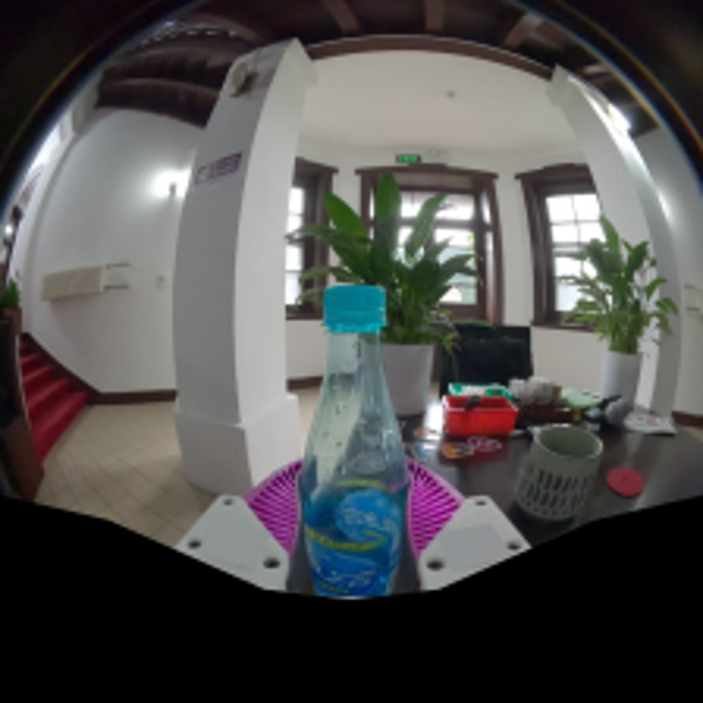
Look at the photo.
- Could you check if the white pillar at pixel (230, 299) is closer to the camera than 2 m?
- yes
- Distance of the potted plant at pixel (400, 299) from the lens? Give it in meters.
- 0.56 m
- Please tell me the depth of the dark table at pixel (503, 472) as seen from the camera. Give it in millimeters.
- 325 mm
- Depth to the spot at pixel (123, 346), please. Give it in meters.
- 2.16 m
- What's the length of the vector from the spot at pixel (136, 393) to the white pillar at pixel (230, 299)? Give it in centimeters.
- 238 cm
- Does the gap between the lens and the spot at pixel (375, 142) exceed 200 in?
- no
